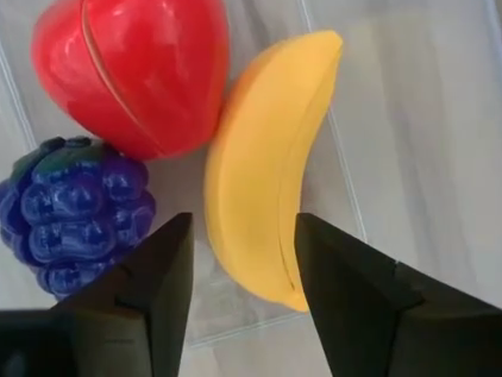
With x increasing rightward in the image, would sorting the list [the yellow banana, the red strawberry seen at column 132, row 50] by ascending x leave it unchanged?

no

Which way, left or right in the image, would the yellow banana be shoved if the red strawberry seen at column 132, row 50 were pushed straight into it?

right

